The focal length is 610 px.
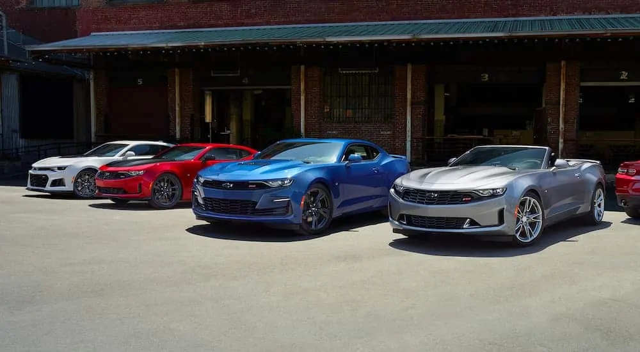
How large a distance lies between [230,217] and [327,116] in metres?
13.5

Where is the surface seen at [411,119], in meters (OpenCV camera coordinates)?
(3.11, -1.93, 20.67)

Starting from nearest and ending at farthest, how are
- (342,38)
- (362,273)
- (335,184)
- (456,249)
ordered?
(362,273) → (456,249) → (335,184) → (342,38)

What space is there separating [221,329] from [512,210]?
4.39 meters

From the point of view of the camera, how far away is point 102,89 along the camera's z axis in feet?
79.4

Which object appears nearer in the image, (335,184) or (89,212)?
(335,184)

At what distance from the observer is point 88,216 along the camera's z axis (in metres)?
10.7

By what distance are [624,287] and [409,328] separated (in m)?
2.52

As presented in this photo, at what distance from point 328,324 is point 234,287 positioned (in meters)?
1.38

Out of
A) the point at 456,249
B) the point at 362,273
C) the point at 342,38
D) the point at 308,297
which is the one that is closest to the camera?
the point at 308,297

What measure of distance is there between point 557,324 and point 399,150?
54.3 ft

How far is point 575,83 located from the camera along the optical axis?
1966 centimetres

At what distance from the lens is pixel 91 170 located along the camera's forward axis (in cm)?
1372

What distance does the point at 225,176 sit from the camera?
8625 mm

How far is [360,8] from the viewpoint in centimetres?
2189

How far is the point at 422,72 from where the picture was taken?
67.5ft

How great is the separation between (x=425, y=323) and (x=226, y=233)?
15.8 feet

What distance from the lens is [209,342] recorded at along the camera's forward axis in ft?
13.5

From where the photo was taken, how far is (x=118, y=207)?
40.4 feet

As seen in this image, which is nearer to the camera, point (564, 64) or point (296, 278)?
point (296, 278)

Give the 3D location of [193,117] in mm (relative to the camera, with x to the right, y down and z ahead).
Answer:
(-4825, -2235, 23125)

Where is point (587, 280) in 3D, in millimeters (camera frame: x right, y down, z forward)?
(2639, 1025, 5969)

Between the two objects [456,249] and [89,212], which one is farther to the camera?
[89,212]
